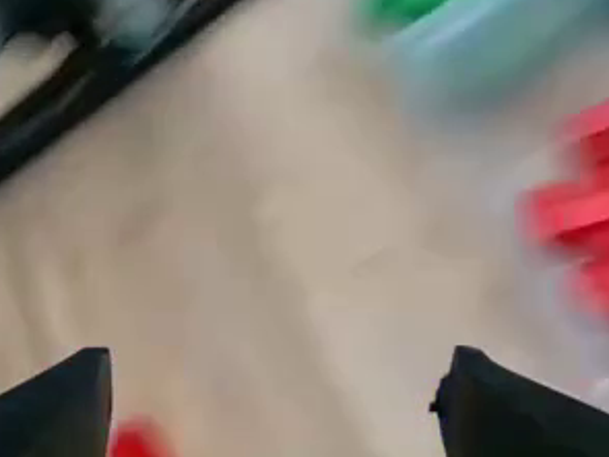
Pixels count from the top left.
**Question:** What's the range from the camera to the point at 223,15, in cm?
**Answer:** I'd estimate 68.6 cm.

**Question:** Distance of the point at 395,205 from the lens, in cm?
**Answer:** Looks like 52.9 cm.

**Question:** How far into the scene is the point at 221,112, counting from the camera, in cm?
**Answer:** Approximately 63.6 cm.

